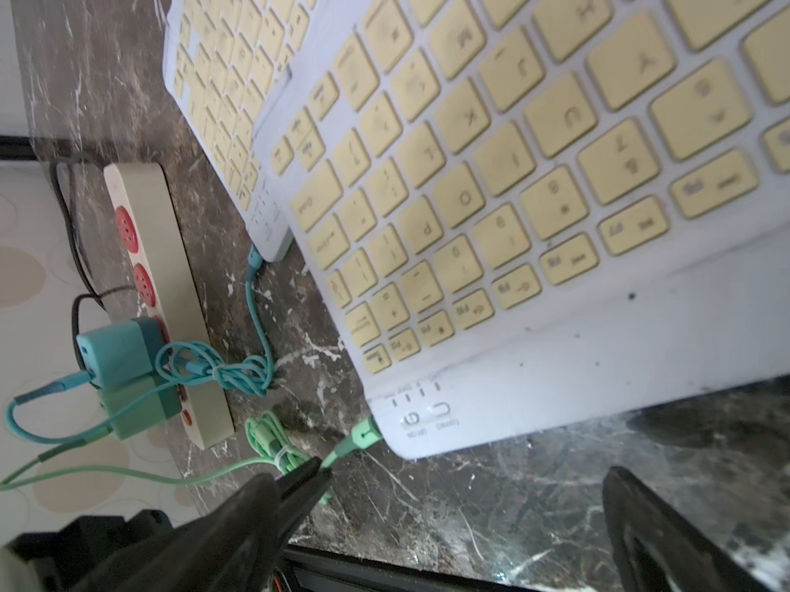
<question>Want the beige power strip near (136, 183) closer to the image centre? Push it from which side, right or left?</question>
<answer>left</answer>
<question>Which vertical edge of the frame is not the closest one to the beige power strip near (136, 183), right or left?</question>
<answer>right</answer>
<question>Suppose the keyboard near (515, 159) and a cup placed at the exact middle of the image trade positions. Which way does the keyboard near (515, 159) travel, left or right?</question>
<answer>left</answer>
